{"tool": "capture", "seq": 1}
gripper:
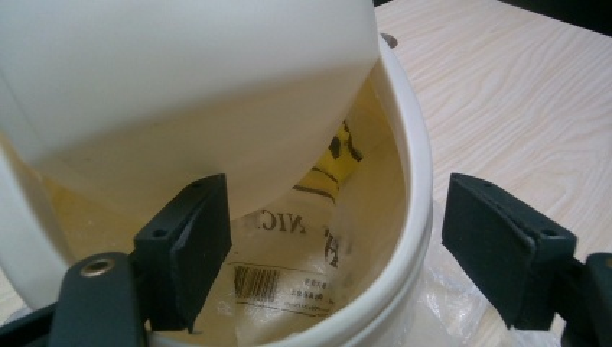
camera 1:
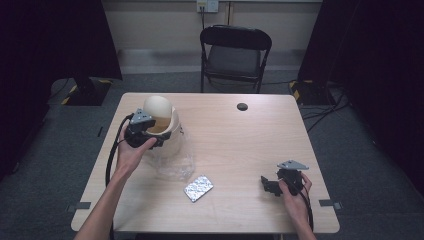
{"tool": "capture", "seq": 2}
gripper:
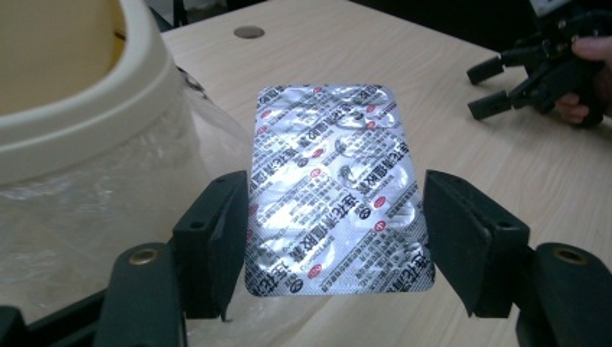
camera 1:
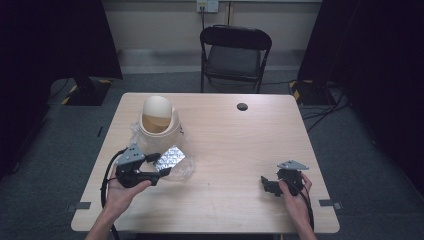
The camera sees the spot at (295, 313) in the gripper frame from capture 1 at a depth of 205 millimetres.
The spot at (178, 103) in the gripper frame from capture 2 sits 162 millimetres from the camera.
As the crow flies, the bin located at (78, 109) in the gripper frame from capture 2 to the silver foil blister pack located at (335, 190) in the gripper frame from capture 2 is 99 millimetres.
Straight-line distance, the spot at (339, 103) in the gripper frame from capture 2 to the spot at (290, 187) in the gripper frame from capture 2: 50 millimetres.
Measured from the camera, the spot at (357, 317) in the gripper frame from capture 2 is 206 millimetres away.
